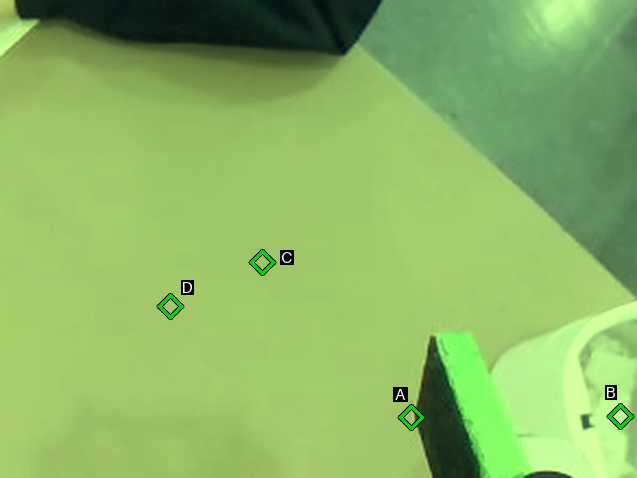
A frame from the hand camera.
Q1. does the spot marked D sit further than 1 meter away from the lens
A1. Nope.

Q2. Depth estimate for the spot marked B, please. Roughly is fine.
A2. 0.57 meters.

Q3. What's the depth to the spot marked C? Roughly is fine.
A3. 0.61 meters.

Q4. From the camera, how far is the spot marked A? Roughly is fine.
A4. 0.60 meters.

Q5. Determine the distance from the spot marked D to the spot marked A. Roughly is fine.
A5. 0.20 meters.

